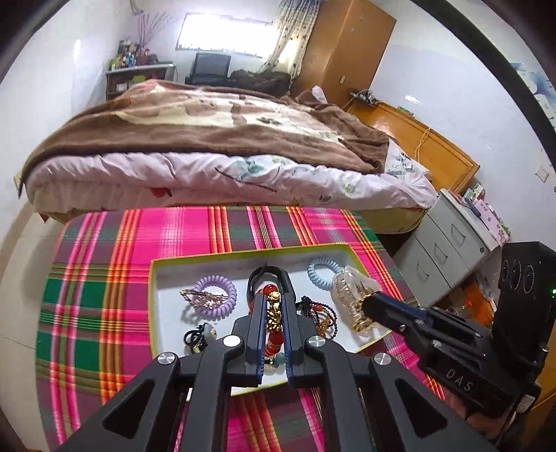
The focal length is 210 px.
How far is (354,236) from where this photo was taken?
0.399m

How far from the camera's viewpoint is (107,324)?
17.0 cm

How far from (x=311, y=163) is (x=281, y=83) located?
1991 millimetres

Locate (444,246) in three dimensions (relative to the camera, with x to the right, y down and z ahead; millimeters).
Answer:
(832, 14, 812)

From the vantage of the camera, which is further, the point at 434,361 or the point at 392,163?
the point at 392,163

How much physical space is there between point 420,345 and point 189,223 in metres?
0.317

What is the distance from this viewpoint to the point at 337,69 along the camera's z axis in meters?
1.502

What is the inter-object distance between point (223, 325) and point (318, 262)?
0.164 metres

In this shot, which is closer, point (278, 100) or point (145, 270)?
point (145, 270)

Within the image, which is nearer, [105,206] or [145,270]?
[145,270]

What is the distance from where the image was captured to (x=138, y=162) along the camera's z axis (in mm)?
466

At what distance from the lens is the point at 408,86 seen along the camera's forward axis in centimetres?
123.6

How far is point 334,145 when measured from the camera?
100.4 cm

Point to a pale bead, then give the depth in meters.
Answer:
(200, 336), 0.182 meters

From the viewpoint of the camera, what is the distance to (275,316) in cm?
11.9

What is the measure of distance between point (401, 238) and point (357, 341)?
1.015 meters

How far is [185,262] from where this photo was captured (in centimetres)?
23.0

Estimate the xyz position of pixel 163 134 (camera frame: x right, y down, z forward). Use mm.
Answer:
(-372, -362, 574)
